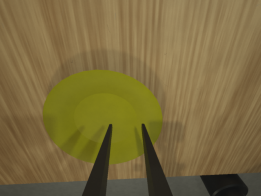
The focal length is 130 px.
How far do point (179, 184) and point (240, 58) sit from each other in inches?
73.10

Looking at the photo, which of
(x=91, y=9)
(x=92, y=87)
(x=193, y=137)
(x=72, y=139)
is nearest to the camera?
(x=91, y=9)

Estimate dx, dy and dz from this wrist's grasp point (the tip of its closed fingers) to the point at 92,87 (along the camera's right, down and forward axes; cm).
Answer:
(-5.1, -3.9, 7.1)

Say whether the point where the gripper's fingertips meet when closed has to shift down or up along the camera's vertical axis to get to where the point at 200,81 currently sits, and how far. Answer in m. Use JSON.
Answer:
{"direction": "up", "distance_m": 0.050}

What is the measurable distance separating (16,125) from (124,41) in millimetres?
232

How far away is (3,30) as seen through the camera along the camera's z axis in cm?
15.7

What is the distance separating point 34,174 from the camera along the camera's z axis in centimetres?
28.7

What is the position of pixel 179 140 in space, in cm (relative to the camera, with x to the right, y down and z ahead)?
(9.7, 8.4, 25.5)

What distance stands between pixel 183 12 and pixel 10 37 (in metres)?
0.215

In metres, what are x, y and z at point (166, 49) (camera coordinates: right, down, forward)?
(0.049, -0.065, 0.175)

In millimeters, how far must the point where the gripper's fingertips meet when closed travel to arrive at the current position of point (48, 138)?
200

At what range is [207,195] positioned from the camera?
5.731ft

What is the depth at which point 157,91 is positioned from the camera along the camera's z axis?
0.203 metres

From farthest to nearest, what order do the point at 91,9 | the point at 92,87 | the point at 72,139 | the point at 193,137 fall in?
the point at 193,137 > the point at 72,139 > the point at 92,87 > the point at 91,9

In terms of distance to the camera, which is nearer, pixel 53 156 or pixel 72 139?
pixel 72 139

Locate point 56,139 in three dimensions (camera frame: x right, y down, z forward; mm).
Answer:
(-124, 70, 218)

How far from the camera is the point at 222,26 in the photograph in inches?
6.46

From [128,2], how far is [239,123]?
0.906 feet

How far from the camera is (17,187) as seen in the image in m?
1.492

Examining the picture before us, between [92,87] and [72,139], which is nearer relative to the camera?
[92,87]

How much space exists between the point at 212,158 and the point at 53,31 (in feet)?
1.216

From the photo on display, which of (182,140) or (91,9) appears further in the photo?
(182,140)

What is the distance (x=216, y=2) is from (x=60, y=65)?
0.689 feet

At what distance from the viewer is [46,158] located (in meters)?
0.264

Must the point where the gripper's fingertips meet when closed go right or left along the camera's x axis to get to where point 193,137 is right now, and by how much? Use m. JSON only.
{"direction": "right", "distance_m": 0.126}

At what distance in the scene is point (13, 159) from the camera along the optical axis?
0.855 ft

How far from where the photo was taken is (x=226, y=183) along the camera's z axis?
311mm
